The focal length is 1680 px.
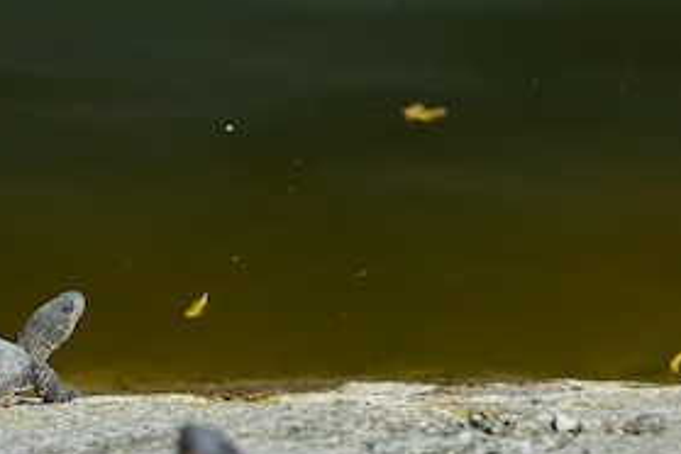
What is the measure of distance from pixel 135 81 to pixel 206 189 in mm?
1025

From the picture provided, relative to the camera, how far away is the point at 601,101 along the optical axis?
8674 mm

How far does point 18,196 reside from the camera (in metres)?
7.76

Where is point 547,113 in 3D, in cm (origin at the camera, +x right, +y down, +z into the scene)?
(104, -57, 854)

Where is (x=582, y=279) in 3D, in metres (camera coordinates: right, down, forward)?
(1.05, 0.23, 7.35)

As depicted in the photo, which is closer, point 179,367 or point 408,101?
point 179,367

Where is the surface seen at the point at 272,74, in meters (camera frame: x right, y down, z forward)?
(-0.35, -0.78, 8.72)

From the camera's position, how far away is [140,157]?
8.07m

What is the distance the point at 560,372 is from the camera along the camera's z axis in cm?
679

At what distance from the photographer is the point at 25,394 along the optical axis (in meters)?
6.12

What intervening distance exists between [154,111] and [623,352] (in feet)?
9.12

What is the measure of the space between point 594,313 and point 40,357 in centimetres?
233

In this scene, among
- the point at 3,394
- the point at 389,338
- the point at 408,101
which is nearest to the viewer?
the point at 3,394

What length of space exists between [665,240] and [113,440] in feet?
11.7

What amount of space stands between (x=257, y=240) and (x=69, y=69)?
1.78 meters

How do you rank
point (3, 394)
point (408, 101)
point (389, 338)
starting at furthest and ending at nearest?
point (408, 101) > point (389, 338) > point (3, 394)

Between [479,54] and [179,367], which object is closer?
[179,367]

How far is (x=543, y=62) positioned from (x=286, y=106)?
1.43m

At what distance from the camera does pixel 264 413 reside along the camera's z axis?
5.28 m

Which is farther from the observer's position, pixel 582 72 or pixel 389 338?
pixel 582 72

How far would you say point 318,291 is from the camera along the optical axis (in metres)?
7.20

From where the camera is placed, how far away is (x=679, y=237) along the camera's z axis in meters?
7.66

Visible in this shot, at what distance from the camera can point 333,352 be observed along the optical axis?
22.6 ft
